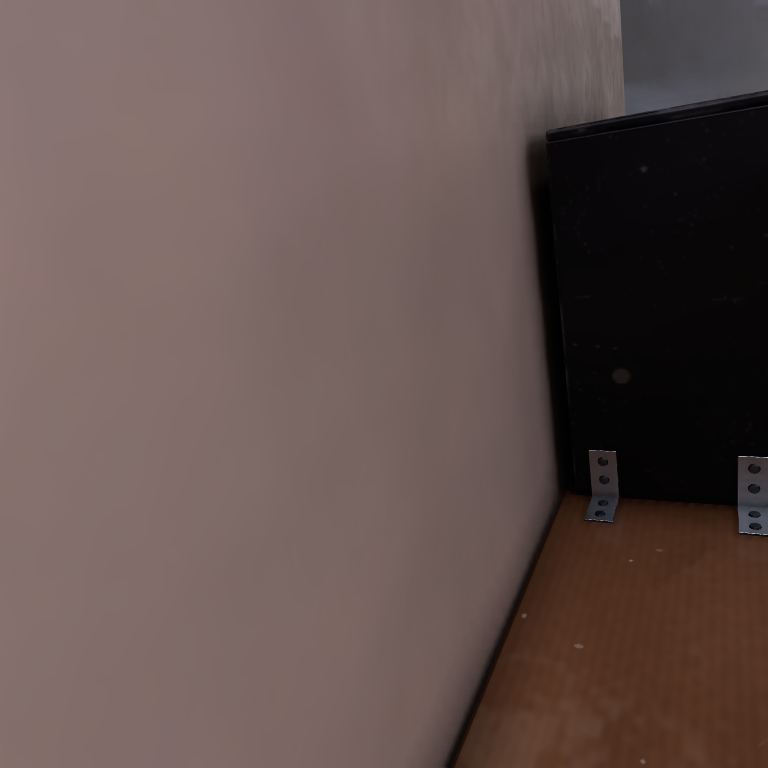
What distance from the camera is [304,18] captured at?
0.774ft

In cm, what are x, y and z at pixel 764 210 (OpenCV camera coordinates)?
(25.3, -11.5, 44.4)

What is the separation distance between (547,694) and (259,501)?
0.839ft

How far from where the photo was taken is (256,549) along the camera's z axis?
0.691 ft

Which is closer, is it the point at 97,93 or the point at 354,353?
the point at 97,93

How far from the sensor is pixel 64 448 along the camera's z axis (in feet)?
0.49

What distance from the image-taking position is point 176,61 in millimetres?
181

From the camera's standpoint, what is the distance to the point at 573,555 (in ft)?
1.64

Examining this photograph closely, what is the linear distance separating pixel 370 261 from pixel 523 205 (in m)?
0.25

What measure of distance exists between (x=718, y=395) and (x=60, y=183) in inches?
18.81

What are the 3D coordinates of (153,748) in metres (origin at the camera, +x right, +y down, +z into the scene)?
(-0.060, 0.094, 0.173)

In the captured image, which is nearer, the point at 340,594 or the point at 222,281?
the point at 222,281

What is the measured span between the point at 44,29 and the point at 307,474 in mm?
150

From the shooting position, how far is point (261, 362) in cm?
21.3

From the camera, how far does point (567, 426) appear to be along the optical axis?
0.62 m

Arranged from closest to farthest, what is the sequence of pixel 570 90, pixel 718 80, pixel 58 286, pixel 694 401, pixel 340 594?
pixel 58 286 → pixel 340 594 → pixel 694 401 → pixel 570 90 → pixel 718 80

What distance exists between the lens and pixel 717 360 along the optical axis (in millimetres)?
490

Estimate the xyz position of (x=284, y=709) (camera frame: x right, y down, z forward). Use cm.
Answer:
(-3.3, 10.9, 22.4)

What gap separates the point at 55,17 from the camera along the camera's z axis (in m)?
0.15

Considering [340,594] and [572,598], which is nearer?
[340,594]

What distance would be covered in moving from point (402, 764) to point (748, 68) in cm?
300.0

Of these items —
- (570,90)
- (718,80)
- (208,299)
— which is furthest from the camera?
(718,80)

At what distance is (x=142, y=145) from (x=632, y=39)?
10.002 feet
